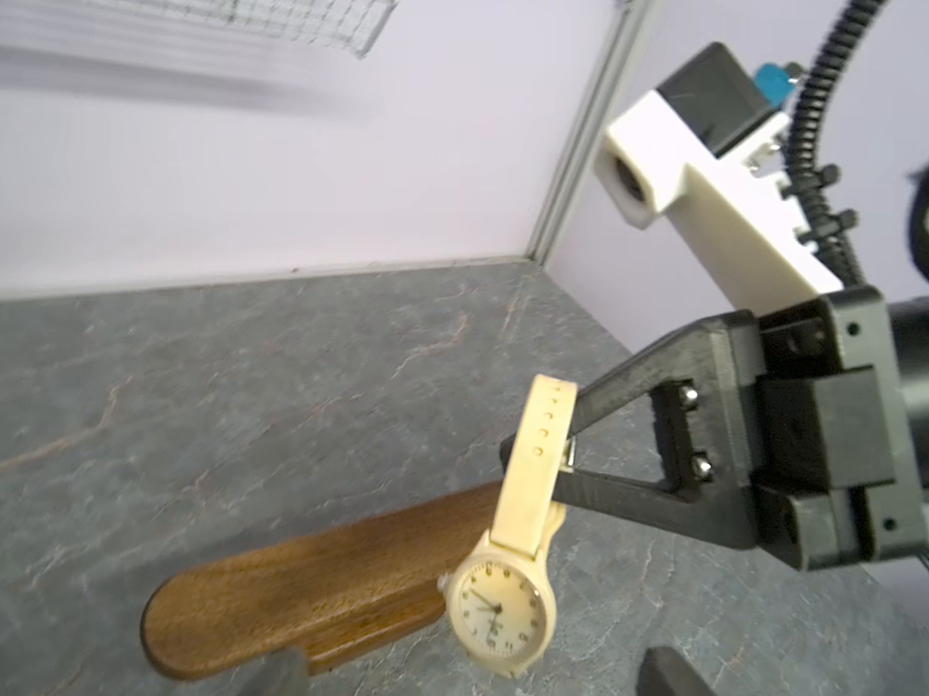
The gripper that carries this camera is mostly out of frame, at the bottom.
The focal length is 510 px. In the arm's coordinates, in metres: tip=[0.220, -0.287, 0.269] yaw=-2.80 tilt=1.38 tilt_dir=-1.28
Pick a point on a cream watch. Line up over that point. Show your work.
Cream watch: at (517, 550)
Spot straight below the gripper: below the picture
Offset right in the picture: about 0.023 m
Offset up in the picture: about 0.046 m
Picture right, in the arm's axes = (cos(yaw), sin(yaw)) = (cos(-2.80), sin(-2.80)) = (-0.942, -0.335)
Picture up, in the arm's axes = (-sin(yaw), cos(yaw)) = (0.335, -0.942)
Move = offset right * picture right + offset up * picture up = 0.023 * (-0.942, -0.335) + 0.046 * (0.335, -0.942) = (-0.006, -0.051) m
Target = tip + move = (0.220, -0.287) + (-0.006, -0.051) = (0.214, -0.338) m
Distance to move = sqrt((-0.006)^2 + (-0.051)^2) = 0.051 m
Lined up before the move (within 0.02 m)? 0.051 >= 0.02, so no
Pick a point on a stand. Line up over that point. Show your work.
Stand: at (298, 604)
Spot straight below the gripper: below the picture
Offset right in the picture: about -0.041 m
Offset up in the picture: about 0.104 m
Picture right, in the arm's axes = (cos(yaw), sin(yaw)) = (cos(-2.80), sin(-2.80)) = (-0.942, -0.335)
Picture up, in the arm's axes = (-sin(yaw), cos(yaw)) = (0.335, -0.942)
Move = offset right * picture right + offset up * picture up = -0.041 * (-0.942, -0.335) + 0.104 * (0.335, -0.942) = (0.073, -0.084) m
Target = tip + move = (0.220, -0.287) + (0.073, -0.084) = (0.293, -0.371) m
Distance to move = sqrt(0.073^2 + (-0.084)^2) = 0.111 m
Lined up before the move (within 0.02 m)? 0.111 >= 0.02, so no
